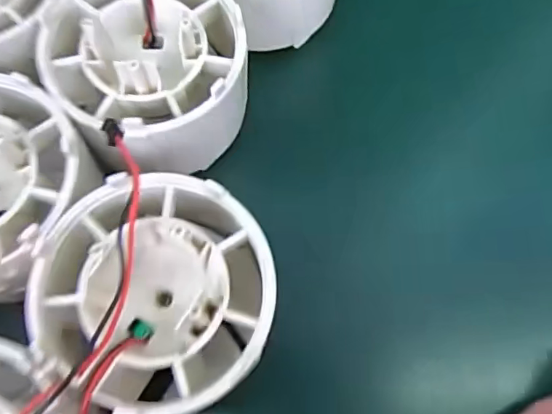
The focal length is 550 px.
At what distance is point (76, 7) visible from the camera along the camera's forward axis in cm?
14.2

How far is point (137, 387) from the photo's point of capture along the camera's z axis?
0.123m

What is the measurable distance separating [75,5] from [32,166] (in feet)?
0.151

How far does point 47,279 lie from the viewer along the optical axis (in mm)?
117

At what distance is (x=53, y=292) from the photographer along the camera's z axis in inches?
4.65

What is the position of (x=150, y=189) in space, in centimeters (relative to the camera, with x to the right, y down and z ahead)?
(-2.8, -0.4, 12.3)

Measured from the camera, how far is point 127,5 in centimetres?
14.2

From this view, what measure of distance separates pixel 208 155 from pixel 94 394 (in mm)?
78

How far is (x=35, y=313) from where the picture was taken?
113 mm

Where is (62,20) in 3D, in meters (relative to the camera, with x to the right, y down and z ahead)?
(-0.055, -0.048, 0.140)

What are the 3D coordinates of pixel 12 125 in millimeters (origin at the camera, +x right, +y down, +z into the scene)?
(-63, -19, 129)

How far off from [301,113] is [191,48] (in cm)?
7.2

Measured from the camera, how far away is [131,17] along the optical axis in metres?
0.144

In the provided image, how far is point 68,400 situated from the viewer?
11.0 cm

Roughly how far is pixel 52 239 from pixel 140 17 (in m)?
0.066

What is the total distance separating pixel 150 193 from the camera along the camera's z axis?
123 millimetres
